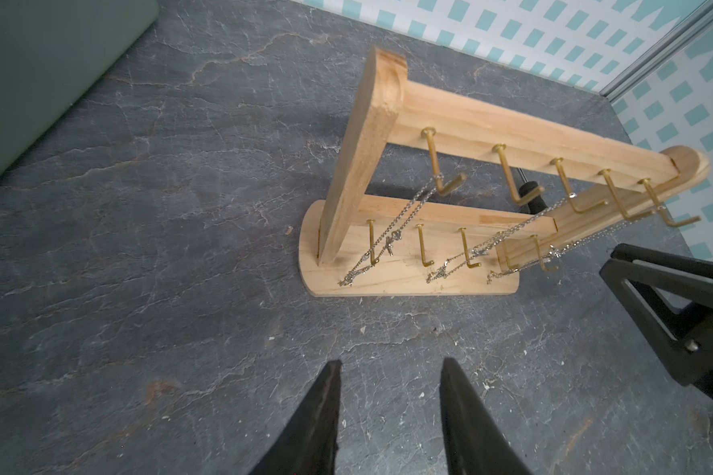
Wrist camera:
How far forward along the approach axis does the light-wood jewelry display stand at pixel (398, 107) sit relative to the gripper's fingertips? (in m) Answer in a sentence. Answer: Counting only the direction the gripper points, the light-wood jewelry display stand at pixel (398, 107) is ahead of the jaw tips by 0.046 metres.
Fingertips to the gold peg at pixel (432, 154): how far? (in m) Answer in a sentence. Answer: Measured at the fingertips, my distance to the gold peg at pixel (432, 154) is 0.090 metres.
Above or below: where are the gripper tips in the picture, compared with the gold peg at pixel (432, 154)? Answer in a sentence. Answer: In the picture, the gripper tips are below the gold peg at pixel (432, 154).
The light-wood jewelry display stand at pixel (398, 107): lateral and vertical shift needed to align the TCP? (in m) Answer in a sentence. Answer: Lining the jaws up with the light-wood jewelry display stand at pixel (398, 107) requires a translation of 0.003 metres right and 0.080 metres up.
